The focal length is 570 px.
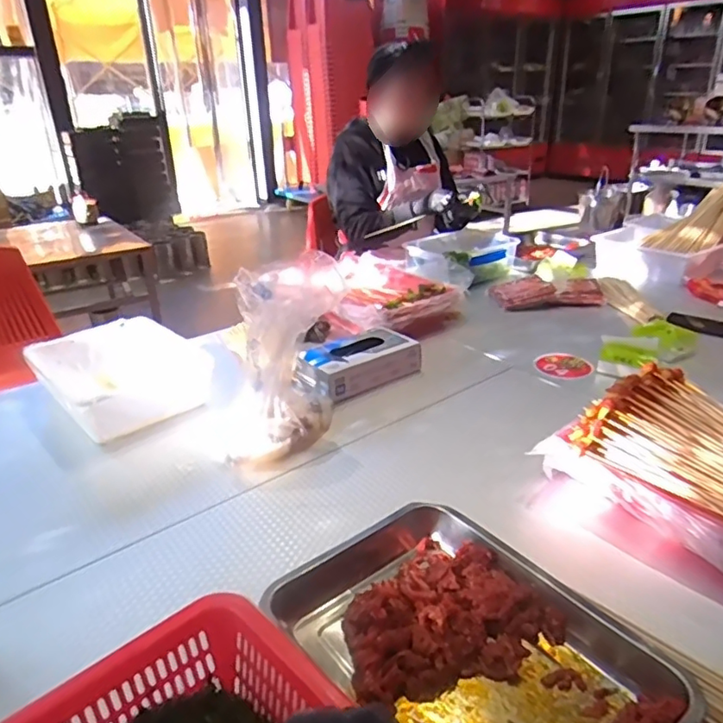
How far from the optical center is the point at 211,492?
81.9 cm

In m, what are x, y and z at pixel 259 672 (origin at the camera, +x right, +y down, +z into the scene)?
(-0.088, 0.269, 0.495)

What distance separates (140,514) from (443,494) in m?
0.41

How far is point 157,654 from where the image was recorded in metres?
0.48

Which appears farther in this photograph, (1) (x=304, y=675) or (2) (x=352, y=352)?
(2) (x=352, y=352)

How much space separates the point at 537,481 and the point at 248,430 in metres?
0.45

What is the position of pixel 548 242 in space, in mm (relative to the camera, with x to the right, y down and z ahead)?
(608, -389, 1863)

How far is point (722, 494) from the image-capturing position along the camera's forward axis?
703mm

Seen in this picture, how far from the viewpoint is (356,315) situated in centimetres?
121.4

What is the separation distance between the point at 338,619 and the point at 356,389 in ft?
1.63

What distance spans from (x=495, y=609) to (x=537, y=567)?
6.9 centimetres

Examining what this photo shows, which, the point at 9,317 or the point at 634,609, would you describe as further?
the point at 9,317

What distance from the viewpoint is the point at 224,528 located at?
2.483 ft

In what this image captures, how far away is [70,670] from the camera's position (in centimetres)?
58.7

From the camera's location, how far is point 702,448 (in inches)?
28.89

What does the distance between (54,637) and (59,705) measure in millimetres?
209

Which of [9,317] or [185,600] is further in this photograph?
[9,317]

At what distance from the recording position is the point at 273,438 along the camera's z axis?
34.92 inches

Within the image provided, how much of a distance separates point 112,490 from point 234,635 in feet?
1.30

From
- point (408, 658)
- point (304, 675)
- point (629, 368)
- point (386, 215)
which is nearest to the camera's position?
point (304, 675)

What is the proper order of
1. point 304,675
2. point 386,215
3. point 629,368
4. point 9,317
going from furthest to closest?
1. point 386,215
2. point 9,317
3. point 629,368
4. point 304,675

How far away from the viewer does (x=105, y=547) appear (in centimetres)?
71.1

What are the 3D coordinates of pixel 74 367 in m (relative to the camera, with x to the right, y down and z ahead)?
(-0.541, 0.011, 1.081)
